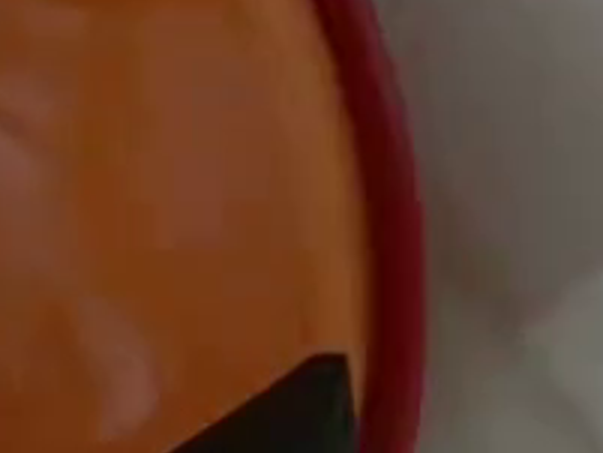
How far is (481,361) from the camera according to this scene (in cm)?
26.6

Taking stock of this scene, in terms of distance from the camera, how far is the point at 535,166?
0.25 meters

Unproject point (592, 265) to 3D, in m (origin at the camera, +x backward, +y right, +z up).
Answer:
(-0.247, 0.077, -0.010)

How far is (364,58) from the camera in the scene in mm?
157

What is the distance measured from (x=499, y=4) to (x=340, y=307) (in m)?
0.12

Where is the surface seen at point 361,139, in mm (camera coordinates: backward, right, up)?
(-161, 10, 14)

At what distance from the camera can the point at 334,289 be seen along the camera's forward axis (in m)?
0.16

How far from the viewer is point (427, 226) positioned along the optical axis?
0.27 metres

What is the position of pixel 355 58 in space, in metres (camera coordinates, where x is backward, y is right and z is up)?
(-0.157, 0.009, 0.027)

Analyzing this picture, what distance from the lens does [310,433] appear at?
8.3cm

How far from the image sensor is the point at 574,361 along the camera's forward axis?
25.5 cm

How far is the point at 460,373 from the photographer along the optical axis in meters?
0.27

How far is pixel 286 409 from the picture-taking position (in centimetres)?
8.8
